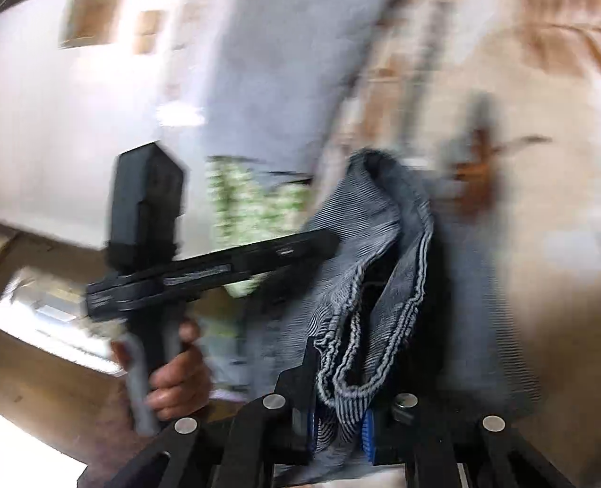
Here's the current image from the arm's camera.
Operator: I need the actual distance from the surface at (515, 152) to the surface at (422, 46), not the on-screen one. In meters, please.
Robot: About 0.265 m.
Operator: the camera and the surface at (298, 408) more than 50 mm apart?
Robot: Yes.
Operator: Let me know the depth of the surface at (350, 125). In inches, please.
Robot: About 20.1 in.
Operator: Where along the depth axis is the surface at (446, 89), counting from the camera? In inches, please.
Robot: About 8.8 in.
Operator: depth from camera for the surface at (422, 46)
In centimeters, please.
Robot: About 29.2 cm.
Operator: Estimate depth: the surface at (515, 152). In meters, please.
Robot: About 0.129 m.
